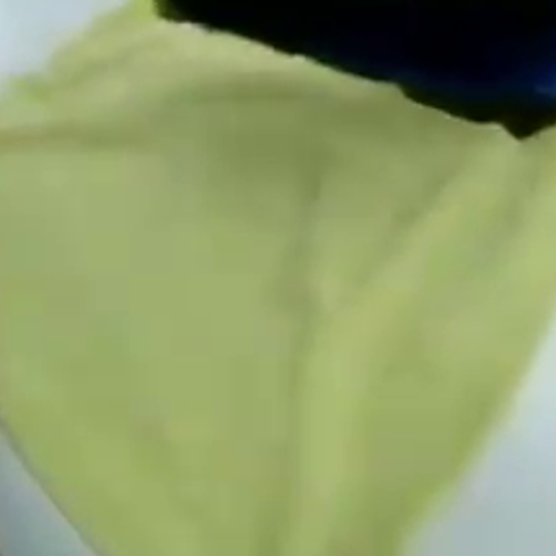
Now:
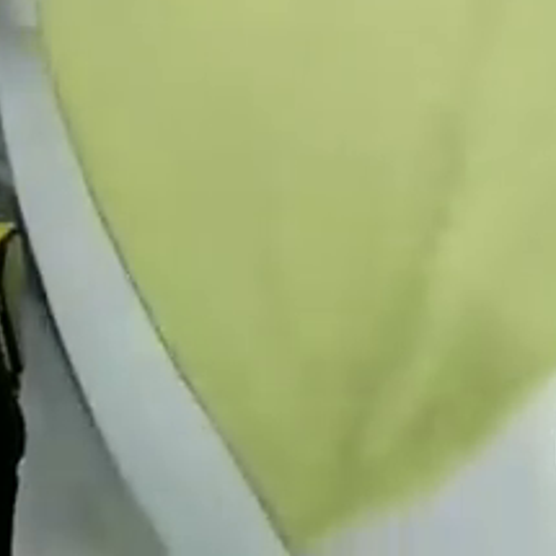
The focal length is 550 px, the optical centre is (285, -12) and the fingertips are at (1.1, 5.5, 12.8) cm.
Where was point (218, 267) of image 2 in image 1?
[109, 459]
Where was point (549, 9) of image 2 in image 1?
[374, 148]
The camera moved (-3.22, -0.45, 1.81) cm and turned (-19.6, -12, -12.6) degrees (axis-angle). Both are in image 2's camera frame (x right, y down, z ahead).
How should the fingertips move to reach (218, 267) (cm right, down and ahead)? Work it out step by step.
Same point in image 1: (109, 459)
Lens distortion: too large to triangulate
Depth ≈ 16.1 cm
Right of the camera ≈ -2.2 cm
Down from the camera ≈ 9.1 cm
From the fingertips = (right, down, depth) - fingertips = (-2.2, 9.1, 16.1) - (1.1, 5.5, 12.8) = (-3.3, 3.6, 3.3) cm
If I closed now, would that point be between the fingertips? no
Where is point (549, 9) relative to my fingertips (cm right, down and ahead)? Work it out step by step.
Same point in image 1: (374, 148)
Lens distortion: too large to triangulate
Depth ≈ 21.6 cm
Right of the camera ≈ 11.3 cm
Down from the camera ≈ 0.9 cm
From the fingertips = (right, down, depth) - fingertips = (11.3, 0.9, 21.6) - (1.1, 5.5, 12.8) = (10.2, -4.6, 8.8) cm
If I closed now, would that point be between the fingertips? no
